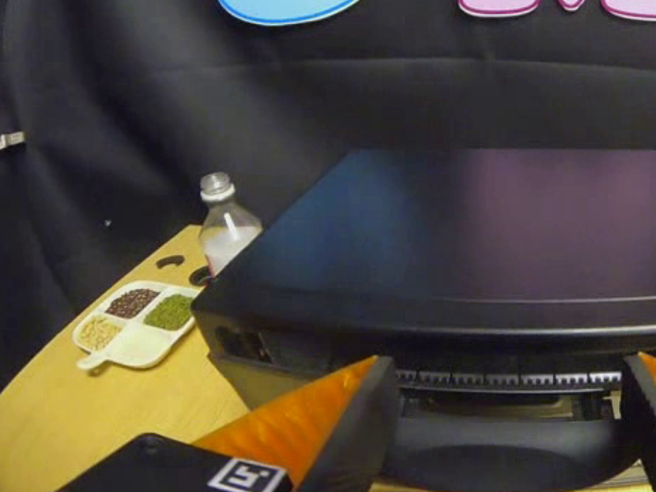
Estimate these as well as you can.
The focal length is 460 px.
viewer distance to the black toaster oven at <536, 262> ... 20 cm
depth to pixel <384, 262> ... 22 cm
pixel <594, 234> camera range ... 20 cm
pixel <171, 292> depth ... 59 cm
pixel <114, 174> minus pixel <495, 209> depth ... 57 cm
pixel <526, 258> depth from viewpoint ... 20 cm
